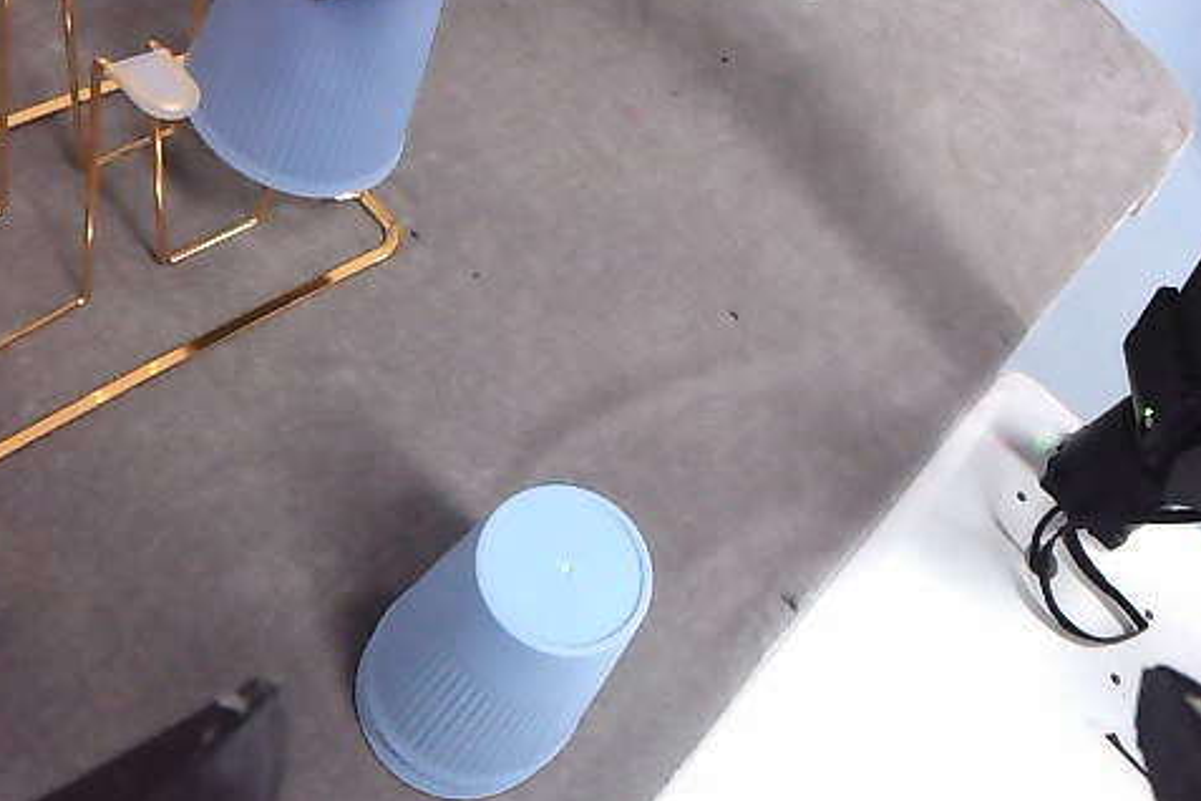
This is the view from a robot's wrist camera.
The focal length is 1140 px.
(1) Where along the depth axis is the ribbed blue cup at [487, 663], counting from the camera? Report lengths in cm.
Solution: The distance between the lens and the ribbed blue cup at [487, 663] is 35.1 centimetres.
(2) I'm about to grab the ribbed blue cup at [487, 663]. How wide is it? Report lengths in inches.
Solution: The span of the ribbed blue cup at [487, 663] from edge to edge is 2.8 inches.
